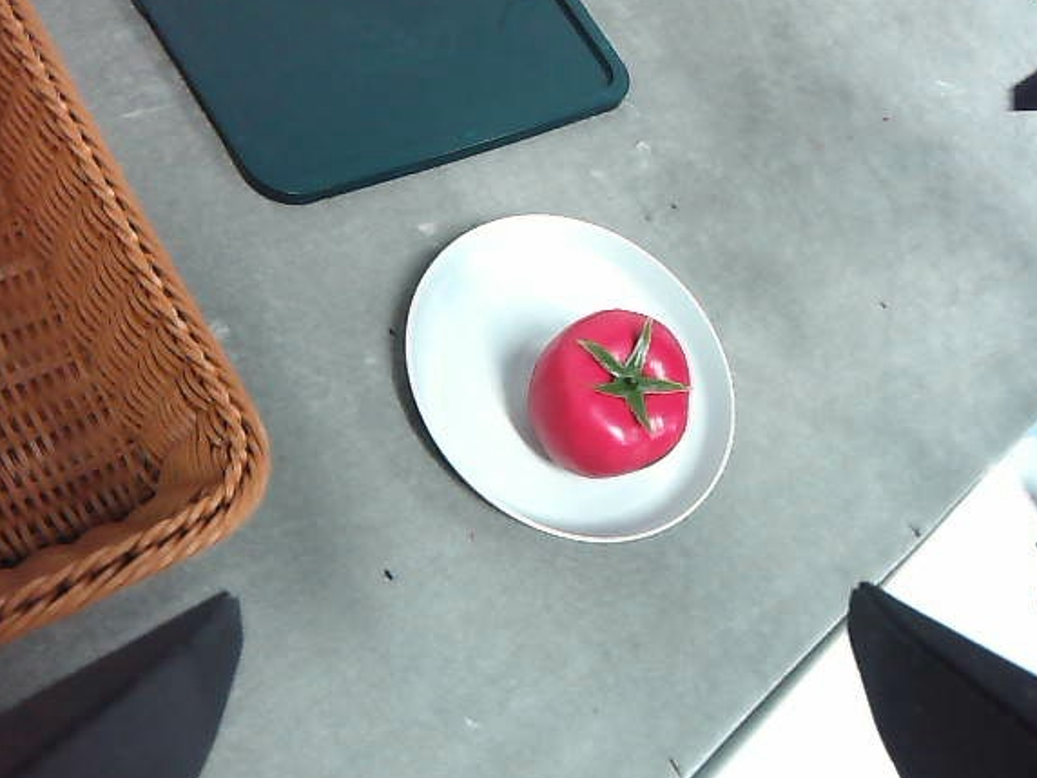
Confirm or deny: the plate is wider than 10 cm. Reply YES or NO. YES
